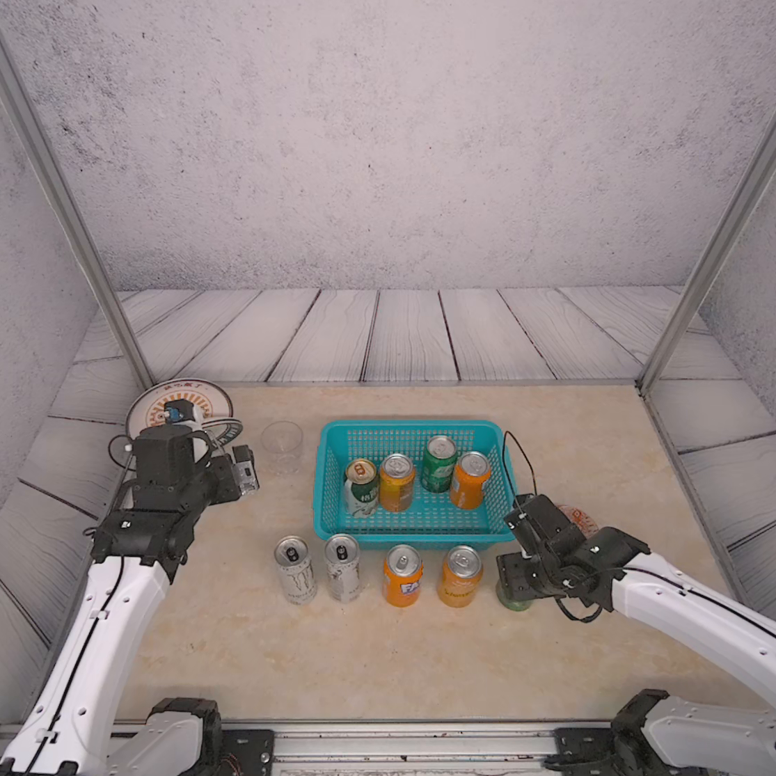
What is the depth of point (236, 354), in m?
1.21
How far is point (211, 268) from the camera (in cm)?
104.1
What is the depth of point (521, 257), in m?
1.02
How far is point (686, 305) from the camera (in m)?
1.08
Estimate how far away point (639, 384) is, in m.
1.25
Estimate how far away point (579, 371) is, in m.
1.25
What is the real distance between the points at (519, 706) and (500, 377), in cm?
72.1
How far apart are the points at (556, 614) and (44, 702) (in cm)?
74.6
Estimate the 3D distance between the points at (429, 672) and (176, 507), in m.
0.50
